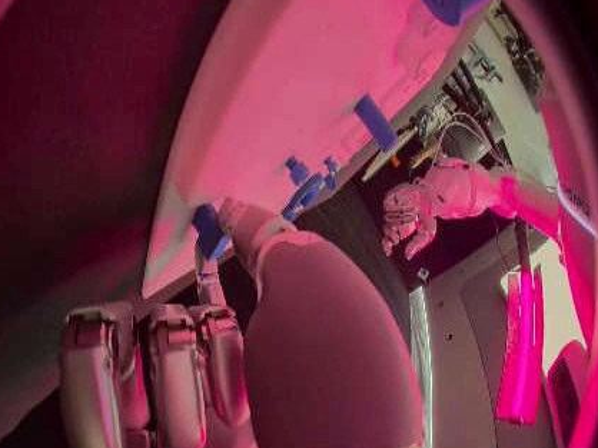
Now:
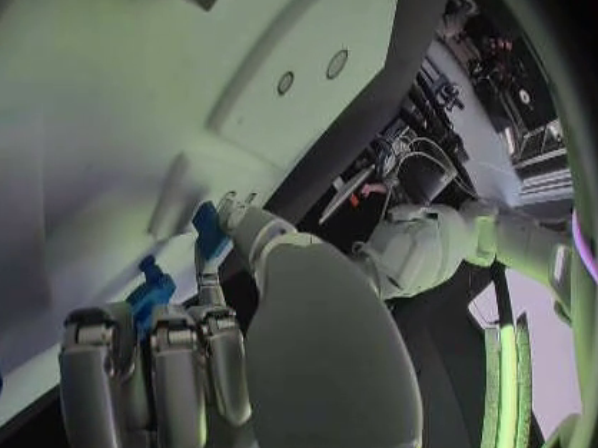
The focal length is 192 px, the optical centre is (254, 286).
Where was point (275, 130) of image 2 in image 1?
[392, 105]
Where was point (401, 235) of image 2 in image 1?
[446, 175]
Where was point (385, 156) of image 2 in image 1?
[428, 119]
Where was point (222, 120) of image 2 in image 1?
[387, 100]
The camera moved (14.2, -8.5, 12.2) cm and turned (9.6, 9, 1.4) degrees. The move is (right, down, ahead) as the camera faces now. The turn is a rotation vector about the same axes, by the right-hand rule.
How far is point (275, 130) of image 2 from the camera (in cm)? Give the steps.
Match in image 1: (392, 105)
Lens distortion: too large to triangulate
Depth by eye ≈ 11.9 cm
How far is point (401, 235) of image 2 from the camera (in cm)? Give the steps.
Match in image 1: (446, 175)
Lens distortion: too large to triangulate
Depth by eye ≈ 19.1 cm
